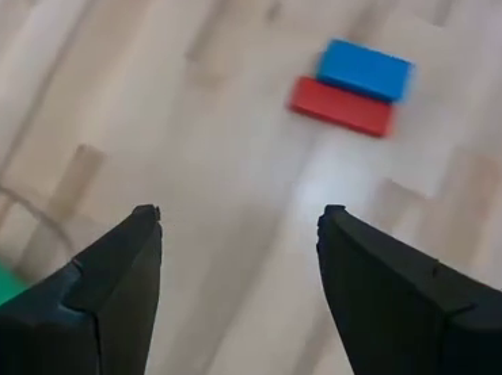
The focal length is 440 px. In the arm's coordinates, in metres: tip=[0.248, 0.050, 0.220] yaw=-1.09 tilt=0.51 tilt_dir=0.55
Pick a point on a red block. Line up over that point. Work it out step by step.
Red block: at (322, 102)
Spot straight below the gripper: (228, 221)
Gap right in the picture ≈ 0.070 m
Gap up in the picture ≈ 0.087 m
Picture right, in the arm's axes = (cos(yaw), sin(yaw)) = (cos(-1.09), sin(-1.09)) = (0.462, -0.887)
Picture up, in the arm's axes = (-sin(yaw), cos(yaw)) = (0.887, 0.462)
Move = gap right × picture right + gap up × picture up = 0.070 × (0.462, -0.887) + 0.087 × (0.887, 0.462) = (0.110, -0.022) m
Target = tip + move = (0.248, 0.050) + (0.110, -0.022) = (0.358, 0.028) m
Distance to move = √(0.110² + (-0.022)²) = 0.112 m
Lined up before the move (within 0.02 m)? 0.112 ≥ 0.02, so no
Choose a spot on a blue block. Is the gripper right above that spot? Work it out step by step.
Blue block: at (357, 69)
Spot straight below the gripper: (228, 221)
Gap right in the picture ≈ 0.093 m
Gap up in the picture ≈ 0.107 m
Picture right, in the arm's axes = (cos(yaw), sin(yaw)) = (cos(-1.09), sin(-1.09)) = (0.462, -0.887)
Picture up, in the arm's axes = (-sin(yaw), cos(yaw)) = (0.887, 0.462)
Move = gap right × picture right + gap up × picture up = 0.093 × (0.462, -0.887) + 0.107 × (0.887, 0.462) = (0.138, -0.033) m
Target = tip + move = (0.248, 0.050) + (0.138, -0.033) = (0.386, 0.017) m
Distance to move = √(0.138² + (-0.033)²) = 0.142 m
Lined up (within 0.02 m)? 0.142 ≥ 0.02, so no
